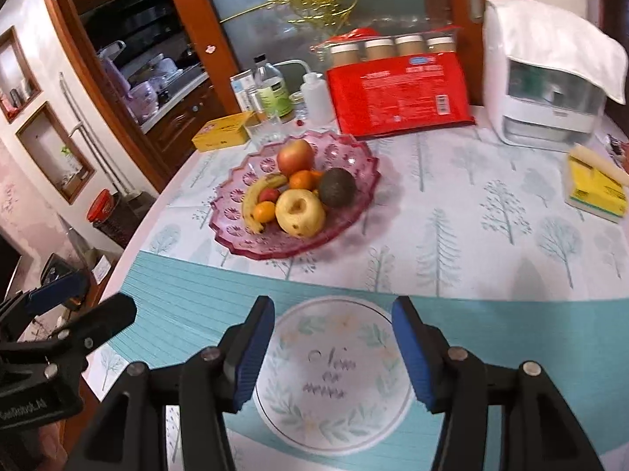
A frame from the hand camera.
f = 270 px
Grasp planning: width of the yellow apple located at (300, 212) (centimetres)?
7.0 cm
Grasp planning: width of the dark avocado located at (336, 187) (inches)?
2.2 in
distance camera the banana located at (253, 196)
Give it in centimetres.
42.3 cm
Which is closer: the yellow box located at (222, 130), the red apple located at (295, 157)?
the red apple
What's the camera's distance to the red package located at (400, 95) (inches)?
18.0 in
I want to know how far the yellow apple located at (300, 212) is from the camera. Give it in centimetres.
36.6 cm
